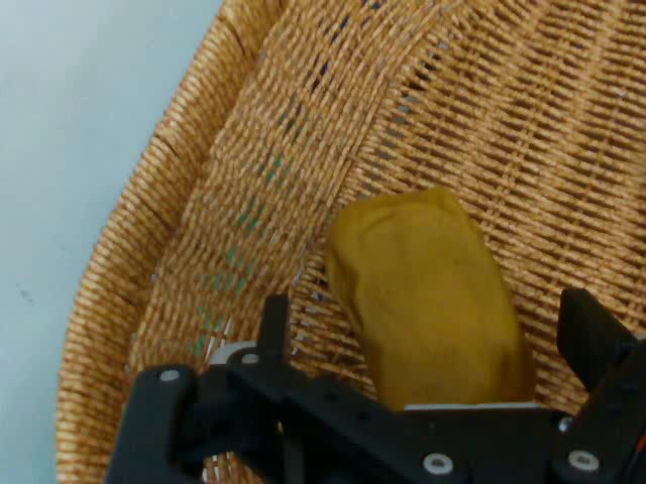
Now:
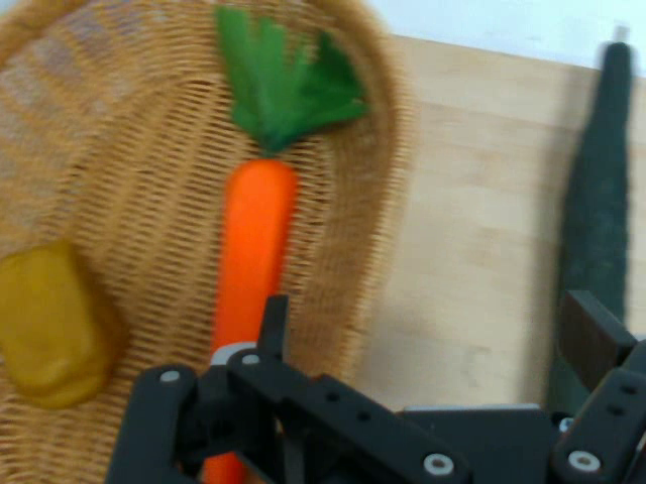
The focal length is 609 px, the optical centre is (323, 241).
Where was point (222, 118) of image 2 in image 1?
[640, 33]
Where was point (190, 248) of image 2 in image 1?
[595, 227]
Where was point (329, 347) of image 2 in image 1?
out of view
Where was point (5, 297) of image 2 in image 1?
[369, 272]
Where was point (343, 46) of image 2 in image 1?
out of view
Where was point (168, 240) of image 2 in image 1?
[557, 210]
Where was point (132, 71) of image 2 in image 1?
out of view
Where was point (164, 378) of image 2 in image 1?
on the gripper
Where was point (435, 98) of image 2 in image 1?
out of view
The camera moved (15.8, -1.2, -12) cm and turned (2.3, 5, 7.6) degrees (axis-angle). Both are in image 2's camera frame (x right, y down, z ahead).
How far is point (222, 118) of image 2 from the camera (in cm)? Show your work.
Same point in image 1: (640, 33)
Lens distortion: small
Without the rotation = (640, 33) rotated by (-2.3, -5, -7.6) degrees = (545, 33)
Shift in x = 545 − 222 = 323 px
Pixels from centre = 545 − 323 = 222 px
Depth = (focal length × move right − pixels from centre × move ahead) / shift = (609 × 15.8 − 222 × (-12)) / 323 = (9622.2 − (-2664)) / 323 = 12286.2 / 323 = 38.0 cm
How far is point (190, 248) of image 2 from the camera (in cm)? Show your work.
Same point in image 1: (595, 227)
Lens distortion: small
Without the rotation = (595, 227) rotated by (-2.3, -5, -7.6) degrees = (531, 220)
Shift in x = 531 − 190 = 341 px
Pixels from centre = 531 − 323 = 208 px
Depth = (focal length × move right − pixels from centre × move ahead) / shift = (609 × 15.8 − 208 × (-12)) / 341 = (9622.2 − (-2496)) / 341 = 12118.2 / 341 = 35.5 cm
